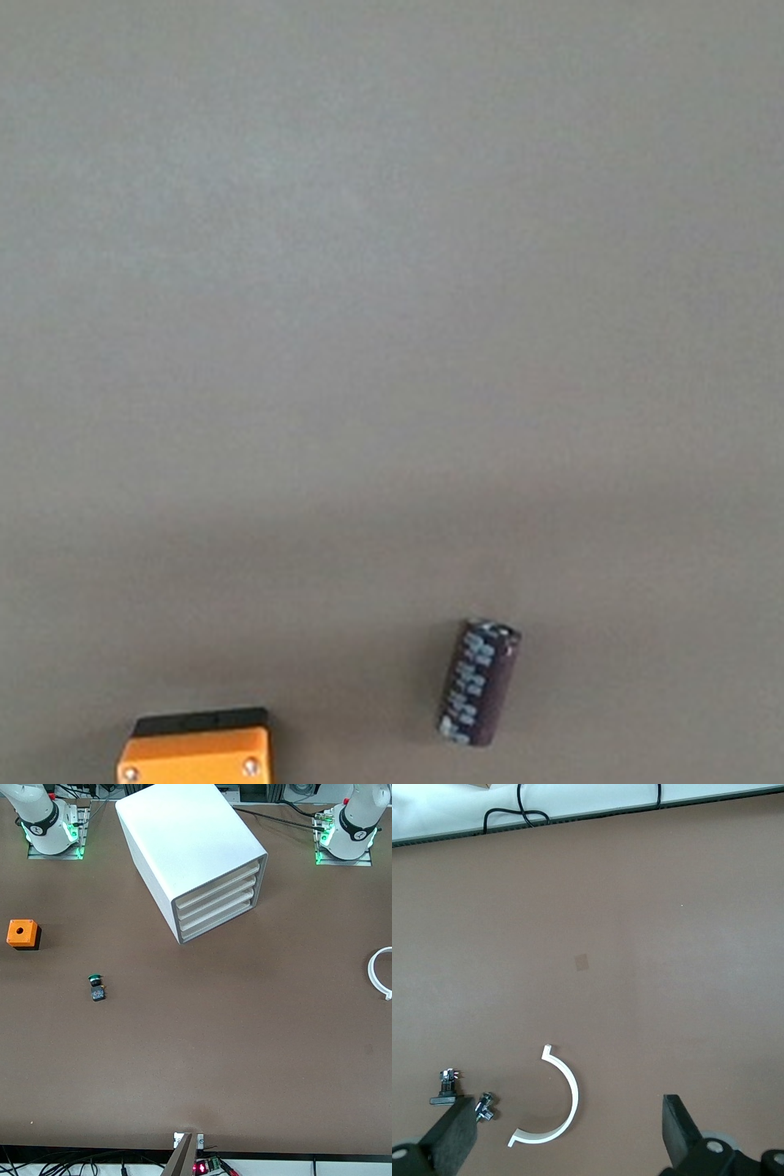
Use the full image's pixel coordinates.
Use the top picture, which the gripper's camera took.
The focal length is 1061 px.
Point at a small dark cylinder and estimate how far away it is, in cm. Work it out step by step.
Position in the image: (476, 681)
Edges: (459, 745), (493, 621)
Apparent size = √((493 − 459)² + (745 − 621)²) = 129 px
Real size ≈ 6.8 cm
Distance = focal length × real size ÷ apparent size = 1061 × 6.8 ÷ 129 = 55.9 cm
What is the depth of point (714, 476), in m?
0.56
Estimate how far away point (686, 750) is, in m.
0.58
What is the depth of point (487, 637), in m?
0.55
